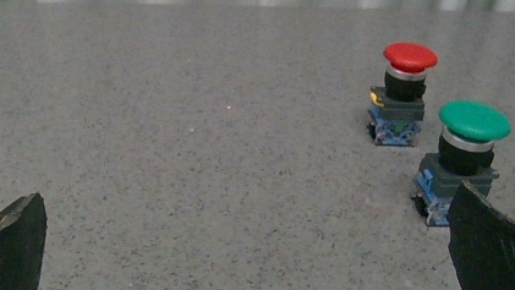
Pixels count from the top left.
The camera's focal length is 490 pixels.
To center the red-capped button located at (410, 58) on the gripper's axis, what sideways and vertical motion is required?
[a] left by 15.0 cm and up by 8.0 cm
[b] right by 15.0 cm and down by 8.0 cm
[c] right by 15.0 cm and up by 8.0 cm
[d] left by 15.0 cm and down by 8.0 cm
[b]
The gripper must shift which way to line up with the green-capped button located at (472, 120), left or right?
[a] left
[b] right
[b]
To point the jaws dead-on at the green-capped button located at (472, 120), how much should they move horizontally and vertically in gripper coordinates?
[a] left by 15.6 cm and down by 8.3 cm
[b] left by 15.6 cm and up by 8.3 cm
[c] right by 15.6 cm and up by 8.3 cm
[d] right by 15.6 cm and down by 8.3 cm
[d]
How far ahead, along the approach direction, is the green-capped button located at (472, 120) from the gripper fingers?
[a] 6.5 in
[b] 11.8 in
[a]
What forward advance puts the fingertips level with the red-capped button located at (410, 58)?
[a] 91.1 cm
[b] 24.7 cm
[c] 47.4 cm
[b]
